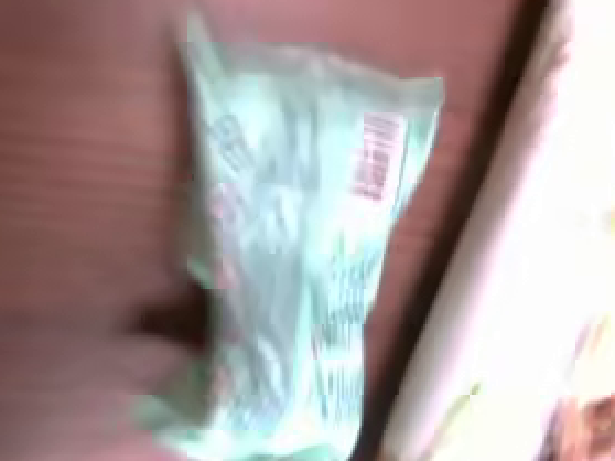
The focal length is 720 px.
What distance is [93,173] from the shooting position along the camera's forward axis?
0.21 m

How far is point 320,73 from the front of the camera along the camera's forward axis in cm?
21.5

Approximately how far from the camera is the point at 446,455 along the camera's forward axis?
0.743 ft

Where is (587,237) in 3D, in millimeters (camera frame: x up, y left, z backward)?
(-2, -88, -234)

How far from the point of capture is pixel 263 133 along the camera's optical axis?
20.2 centimetres

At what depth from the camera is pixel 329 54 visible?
0.23 metres

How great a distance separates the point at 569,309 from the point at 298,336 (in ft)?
0.29

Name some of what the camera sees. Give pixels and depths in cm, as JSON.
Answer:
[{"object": "teal packet", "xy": [292, 250], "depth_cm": 20.8}]

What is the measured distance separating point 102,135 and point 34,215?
0.03m

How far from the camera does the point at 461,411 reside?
0.740ft

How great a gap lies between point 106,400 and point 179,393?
3.5 cm

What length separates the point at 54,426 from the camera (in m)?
0.23

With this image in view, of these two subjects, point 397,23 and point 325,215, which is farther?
point 397,23

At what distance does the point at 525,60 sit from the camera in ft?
0.80

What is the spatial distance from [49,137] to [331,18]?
94 mm

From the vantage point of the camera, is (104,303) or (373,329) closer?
(104,303)

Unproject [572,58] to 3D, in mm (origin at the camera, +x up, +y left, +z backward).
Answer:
(51, -79, -219)

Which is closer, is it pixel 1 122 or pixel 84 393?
pixel 1 122
